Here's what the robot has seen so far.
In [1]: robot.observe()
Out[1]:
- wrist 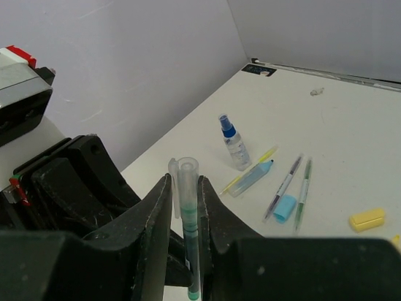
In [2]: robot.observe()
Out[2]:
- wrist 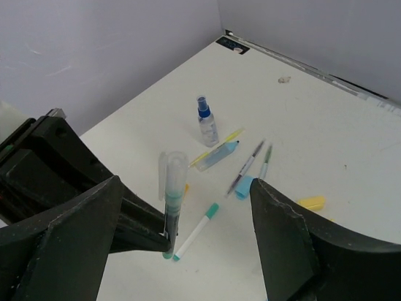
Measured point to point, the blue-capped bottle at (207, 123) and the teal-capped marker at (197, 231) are 20 cm apart.
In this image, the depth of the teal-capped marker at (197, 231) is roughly 51 cm.
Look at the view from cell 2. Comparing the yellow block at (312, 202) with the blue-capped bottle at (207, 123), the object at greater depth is the blue-capped bottle.
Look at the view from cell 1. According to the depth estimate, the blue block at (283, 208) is 45 cm from the camera.
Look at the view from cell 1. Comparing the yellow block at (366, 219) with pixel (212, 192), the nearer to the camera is pixel (212, 192).
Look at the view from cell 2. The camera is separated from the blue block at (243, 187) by 53 cm.
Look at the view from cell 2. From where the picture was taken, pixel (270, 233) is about 11 cm away.
